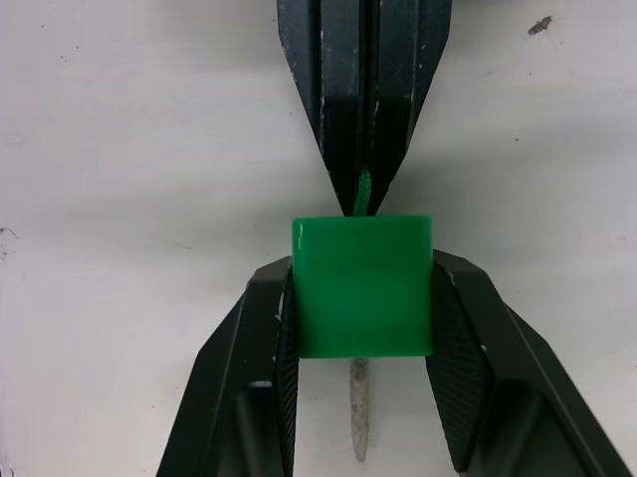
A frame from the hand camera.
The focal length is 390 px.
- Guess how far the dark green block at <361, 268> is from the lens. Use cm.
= 7.9
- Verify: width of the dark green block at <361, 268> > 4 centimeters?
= no
